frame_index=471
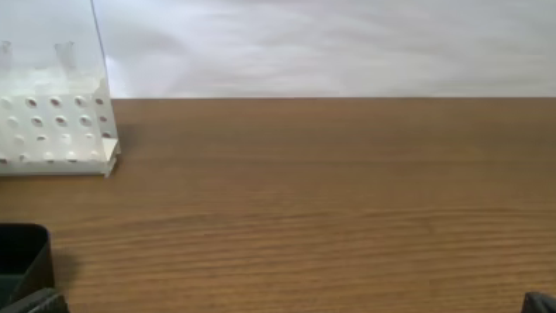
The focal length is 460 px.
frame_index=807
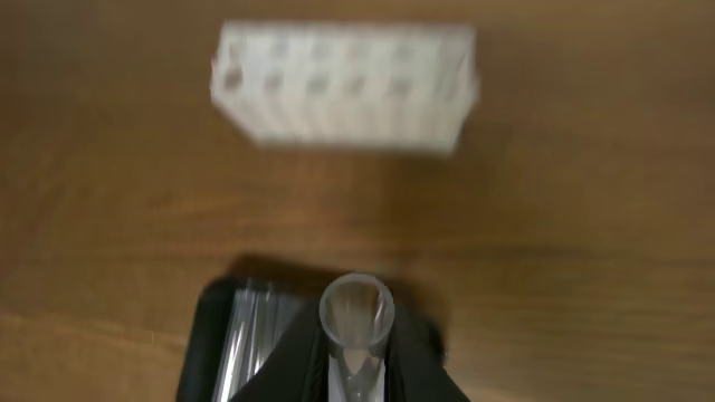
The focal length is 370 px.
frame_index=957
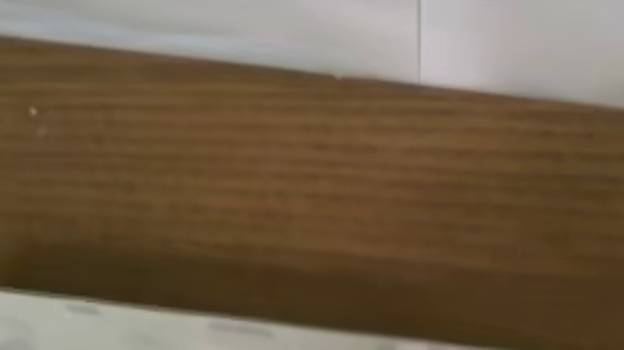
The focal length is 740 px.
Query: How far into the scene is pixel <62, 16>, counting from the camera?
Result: 0.322 m
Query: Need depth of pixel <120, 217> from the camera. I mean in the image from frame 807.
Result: 0.363 m
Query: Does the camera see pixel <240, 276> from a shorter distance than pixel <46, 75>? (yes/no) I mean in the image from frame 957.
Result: Yes
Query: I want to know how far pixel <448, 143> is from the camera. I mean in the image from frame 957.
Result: 0.268 m
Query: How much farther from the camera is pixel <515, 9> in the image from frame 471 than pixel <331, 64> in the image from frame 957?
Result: 0.293 m
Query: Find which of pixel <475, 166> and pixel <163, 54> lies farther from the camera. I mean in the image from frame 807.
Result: Pixel <163, 54>
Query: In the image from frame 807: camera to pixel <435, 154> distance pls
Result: 0.350 m
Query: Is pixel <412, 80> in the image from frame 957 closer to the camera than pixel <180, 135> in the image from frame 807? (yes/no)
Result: Yes
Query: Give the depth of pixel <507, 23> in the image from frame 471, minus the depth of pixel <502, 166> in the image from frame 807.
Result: 0.256 m
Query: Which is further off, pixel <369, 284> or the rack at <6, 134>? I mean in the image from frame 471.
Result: The rack at <6, 134>
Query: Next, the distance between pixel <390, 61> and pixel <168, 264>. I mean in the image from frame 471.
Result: 0.412 m
